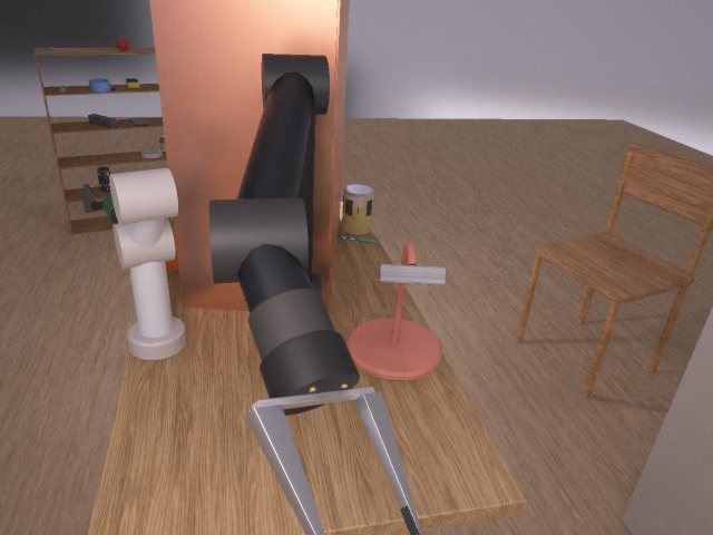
- How far apart, point to point, are the surface at (417, 521) and the can seen at (357, 210) in m?
- Around 0.989 meters.
- How far apart, point to point, are the surface at (318, 269) and the surface at (428, 368) in m?
- Around 0.268 meters.
- How far apart, point to point, are the surface at (412, 332) and the surface at (466, 350) in m?
- Around 1.432 meters.
